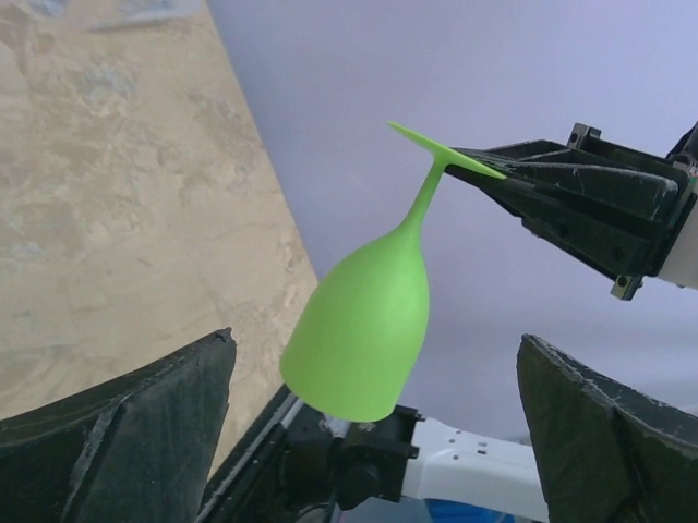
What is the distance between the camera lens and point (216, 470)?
425 mm

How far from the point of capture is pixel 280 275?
609 mm

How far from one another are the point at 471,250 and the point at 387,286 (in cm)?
44.1

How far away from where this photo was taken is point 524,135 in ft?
2.017

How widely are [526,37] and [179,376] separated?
621 mm

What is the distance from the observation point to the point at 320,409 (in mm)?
277

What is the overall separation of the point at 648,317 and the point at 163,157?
666mm

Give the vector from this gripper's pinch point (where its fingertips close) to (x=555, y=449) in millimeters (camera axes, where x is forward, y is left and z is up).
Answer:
(-42, -40, -19)

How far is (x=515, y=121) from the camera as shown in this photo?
2.006 feet

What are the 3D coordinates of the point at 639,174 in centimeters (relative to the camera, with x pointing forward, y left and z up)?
(22.5, -14.9, 4.5)

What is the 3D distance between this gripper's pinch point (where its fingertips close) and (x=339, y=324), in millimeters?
125

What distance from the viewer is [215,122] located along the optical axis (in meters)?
0.562

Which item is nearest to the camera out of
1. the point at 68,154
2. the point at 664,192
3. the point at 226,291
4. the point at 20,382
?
the point at 664,192

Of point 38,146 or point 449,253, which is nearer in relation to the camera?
point 38,146

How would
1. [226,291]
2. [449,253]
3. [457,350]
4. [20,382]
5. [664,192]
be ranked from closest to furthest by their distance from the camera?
1. [664,192]
2. [20,382]
3. [226,291]
4. [449,253]
5. [457,350]

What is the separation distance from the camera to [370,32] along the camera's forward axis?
0.630 meters

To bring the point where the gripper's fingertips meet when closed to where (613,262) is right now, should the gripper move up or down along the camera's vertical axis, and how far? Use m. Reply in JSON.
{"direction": "up", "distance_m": 0.025}

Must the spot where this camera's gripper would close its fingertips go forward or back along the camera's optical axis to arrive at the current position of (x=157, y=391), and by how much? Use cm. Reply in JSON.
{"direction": "back", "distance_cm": 4.5}

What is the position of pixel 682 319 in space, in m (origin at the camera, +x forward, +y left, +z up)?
(0.632, -0.488, -0.086)

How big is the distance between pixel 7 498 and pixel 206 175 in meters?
0.485

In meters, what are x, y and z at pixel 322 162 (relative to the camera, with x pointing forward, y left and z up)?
(0.704, 0.038, 0.146)

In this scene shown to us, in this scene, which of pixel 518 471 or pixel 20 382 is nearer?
pixel 20 382

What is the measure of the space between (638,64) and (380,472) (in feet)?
1.872

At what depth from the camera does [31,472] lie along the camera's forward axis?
70 millimetres

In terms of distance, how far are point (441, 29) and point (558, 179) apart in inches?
17.25

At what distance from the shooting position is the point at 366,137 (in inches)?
26.56
